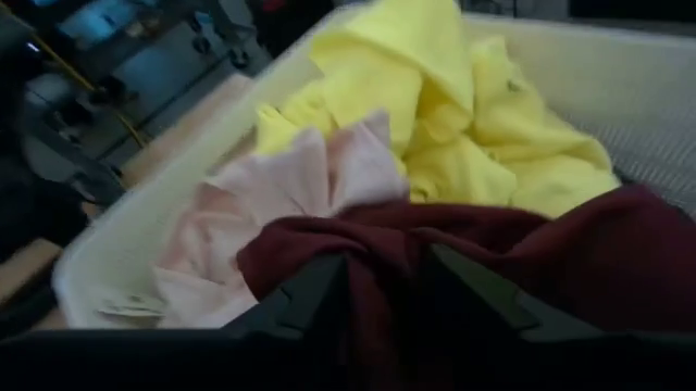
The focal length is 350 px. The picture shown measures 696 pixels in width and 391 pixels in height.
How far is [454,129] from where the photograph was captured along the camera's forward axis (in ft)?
0.781

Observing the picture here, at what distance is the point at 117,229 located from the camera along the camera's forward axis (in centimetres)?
24.0

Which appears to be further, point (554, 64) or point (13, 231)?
point (13, 231)

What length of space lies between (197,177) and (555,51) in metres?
0.265

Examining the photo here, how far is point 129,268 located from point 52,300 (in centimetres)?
37.5

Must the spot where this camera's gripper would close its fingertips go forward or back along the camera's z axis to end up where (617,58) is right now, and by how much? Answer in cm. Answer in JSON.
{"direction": "forward", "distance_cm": 9.5}

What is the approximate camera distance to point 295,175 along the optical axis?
17.8 centimetres

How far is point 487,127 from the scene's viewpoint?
9.91 inches

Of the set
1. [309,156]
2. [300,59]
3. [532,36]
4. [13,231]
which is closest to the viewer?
[309,156]

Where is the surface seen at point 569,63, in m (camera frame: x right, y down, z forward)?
(0.141, -0.087, 0.226)

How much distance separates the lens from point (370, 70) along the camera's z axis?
0.221 m

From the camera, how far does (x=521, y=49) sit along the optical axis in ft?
0.812

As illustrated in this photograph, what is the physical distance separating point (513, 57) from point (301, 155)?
0.189m

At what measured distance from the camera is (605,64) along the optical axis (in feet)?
0.692

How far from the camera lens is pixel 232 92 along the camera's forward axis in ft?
2.254

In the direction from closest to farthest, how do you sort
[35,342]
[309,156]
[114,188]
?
[35,342] < [309,156] < [114,188]

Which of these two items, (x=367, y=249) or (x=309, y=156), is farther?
(x=309, y=156)

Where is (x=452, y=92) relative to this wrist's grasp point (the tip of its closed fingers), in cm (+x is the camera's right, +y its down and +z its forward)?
(5.4, -8.5, 11.4)

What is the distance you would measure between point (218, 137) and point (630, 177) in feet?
0.991

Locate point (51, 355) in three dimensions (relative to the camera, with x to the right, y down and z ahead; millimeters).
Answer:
(-30, 16, 35)

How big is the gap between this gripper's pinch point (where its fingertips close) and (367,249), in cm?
0.6

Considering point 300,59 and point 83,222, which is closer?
point 300,59

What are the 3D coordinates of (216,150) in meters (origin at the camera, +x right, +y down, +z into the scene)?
(-0.105, -0.037, 0.275)

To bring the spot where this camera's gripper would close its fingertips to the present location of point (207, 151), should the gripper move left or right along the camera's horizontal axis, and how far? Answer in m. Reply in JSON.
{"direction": "left", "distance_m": 0.121}

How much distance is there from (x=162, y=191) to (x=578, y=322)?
0.876ft

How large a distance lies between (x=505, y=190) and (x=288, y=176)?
0.137 meters

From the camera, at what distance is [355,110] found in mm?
222
